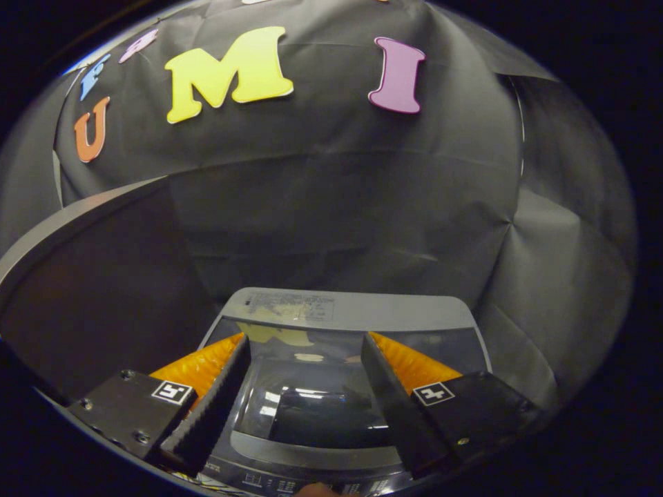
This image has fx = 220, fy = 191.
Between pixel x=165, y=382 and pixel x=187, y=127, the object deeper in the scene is pixel x=187, y=127.
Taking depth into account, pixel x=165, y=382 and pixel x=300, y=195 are 23.3 in apart.
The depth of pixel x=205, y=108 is 15.4 in.
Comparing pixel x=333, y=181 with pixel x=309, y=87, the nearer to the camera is pixel x=309, y=87.
